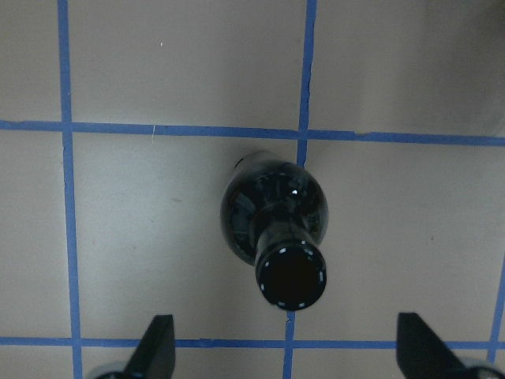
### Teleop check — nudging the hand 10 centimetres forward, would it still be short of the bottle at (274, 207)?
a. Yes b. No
b

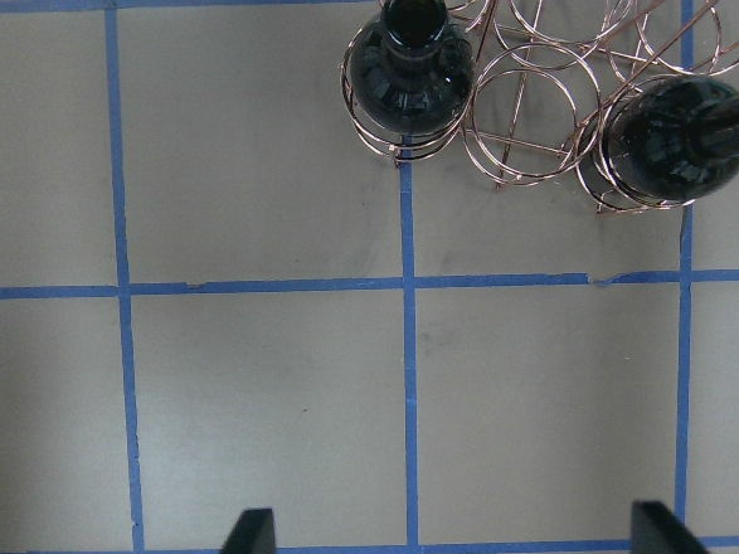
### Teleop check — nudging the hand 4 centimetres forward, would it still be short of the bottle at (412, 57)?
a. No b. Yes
b

